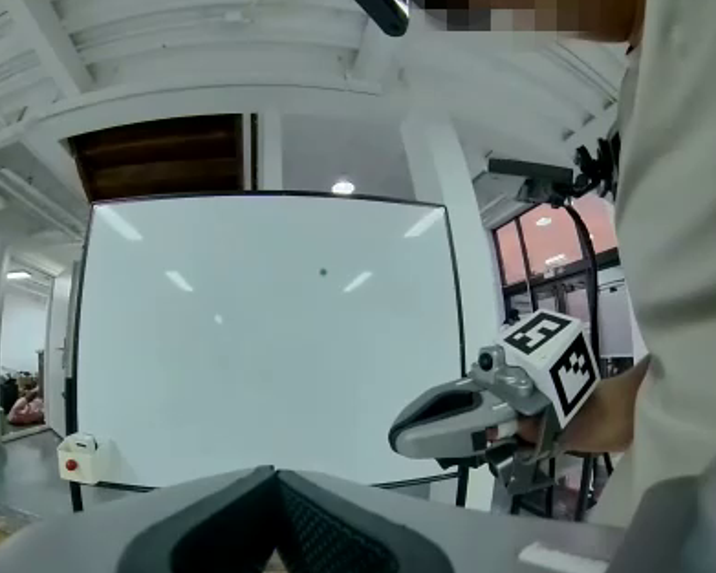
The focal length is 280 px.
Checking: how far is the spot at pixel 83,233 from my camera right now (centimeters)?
208.7 cm

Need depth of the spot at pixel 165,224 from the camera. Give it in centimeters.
68.9 cm

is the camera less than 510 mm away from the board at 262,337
no

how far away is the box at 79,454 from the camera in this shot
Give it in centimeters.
36.0 cm

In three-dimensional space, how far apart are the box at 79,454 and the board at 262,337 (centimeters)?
58.7 cm

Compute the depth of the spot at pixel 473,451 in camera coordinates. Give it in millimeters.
215 mm

